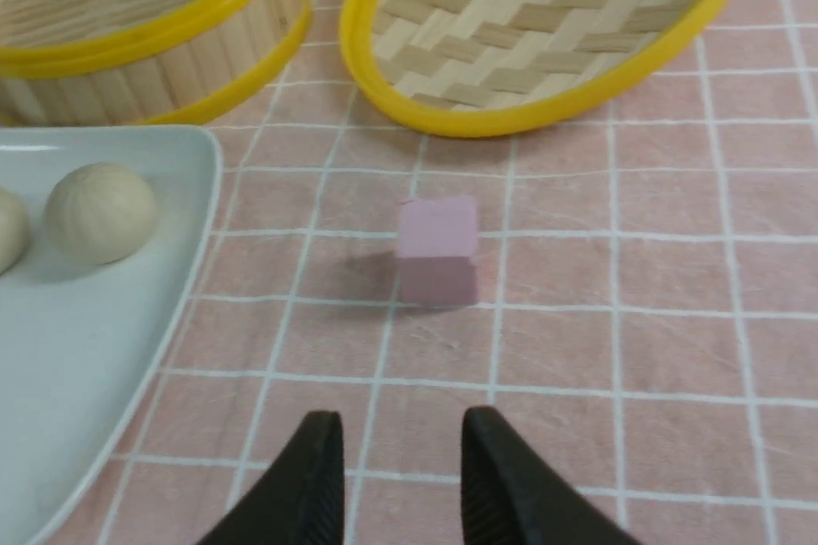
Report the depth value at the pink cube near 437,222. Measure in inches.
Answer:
The pink cube near 437,222 sits about 11.6 in away.
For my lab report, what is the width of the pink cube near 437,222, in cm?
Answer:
3.3 cm
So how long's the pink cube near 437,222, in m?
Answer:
It's 0.046 m long.
